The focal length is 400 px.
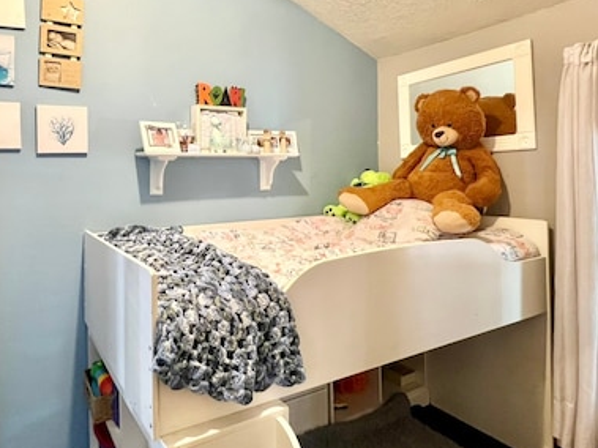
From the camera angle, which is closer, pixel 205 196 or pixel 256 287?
pixel 256 287

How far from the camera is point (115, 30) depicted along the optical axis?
5.13 feet

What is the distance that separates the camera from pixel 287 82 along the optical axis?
214cm

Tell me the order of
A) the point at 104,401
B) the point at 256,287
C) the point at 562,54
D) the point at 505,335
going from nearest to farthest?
the point at 256,287 → the point at 104,401 → the point at 562,54 → the point at 505,335

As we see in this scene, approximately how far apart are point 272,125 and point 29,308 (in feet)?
4.61

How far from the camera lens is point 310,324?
1.14 m

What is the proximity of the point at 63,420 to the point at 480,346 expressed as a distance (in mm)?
1964

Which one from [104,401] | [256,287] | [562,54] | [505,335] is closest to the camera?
[256,287]

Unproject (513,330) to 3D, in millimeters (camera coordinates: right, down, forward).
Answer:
(937, 457, 2146)

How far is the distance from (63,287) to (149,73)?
1.00m

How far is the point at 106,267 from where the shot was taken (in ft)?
4.17

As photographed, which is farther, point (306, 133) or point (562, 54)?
point (306, 133)

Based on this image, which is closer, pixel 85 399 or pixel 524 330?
pixel 85 399

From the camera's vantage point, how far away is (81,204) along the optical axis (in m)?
1.57

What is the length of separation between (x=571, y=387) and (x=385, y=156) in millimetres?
1342

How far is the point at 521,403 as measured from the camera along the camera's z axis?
85.0 inches

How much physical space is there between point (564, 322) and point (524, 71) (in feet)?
3.53

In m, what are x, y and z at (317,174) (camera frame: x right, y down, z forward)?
(0.08, -0.30, 2.34)

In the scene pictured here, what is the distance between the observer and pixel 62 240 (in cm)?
155

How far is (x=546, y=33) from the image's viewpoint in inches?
74.6

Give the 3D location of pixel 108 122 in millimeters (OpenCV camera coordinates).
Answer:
(-835, -442, 1595)

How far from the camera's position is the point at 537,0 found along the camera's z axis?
1839 millimetres

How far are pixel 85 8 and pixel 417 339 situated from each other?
178cm
